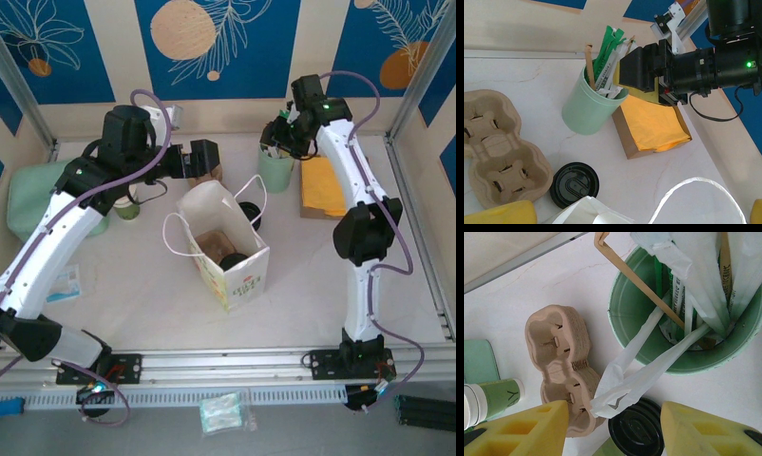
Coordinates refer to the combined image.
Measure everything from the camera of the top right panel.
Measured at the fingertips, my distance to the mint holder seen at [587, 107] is 367 mm.
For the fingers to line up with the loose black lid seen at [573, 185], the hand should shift 134 mm to the left.
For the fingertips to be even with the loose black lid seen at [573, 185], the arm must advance 266 mm.
